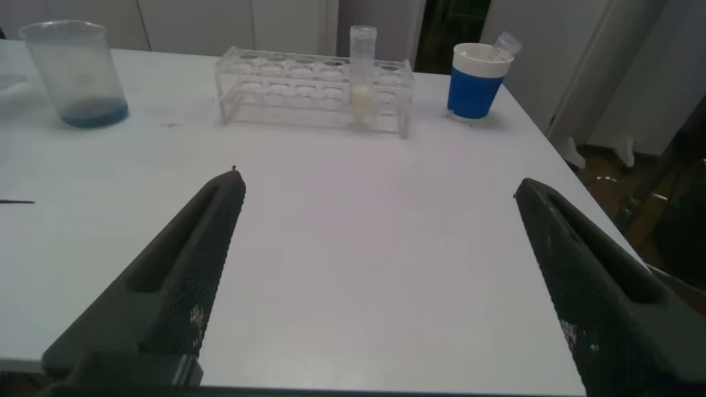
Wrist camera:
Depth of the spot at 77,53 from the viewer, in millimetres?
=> 379 millimetres.
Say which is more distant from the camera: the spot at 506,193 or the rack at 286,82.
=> The rack at 286,82.
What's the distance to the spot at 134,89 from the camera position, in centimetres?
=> 51.8 centimetres.
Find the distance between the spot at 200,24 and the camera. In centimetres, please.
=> 128.2 centimetres.
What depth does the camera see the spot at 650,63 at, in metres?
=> 1.545 metres.
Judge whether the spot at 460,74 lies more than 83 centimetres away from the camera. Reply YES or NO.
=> NO.
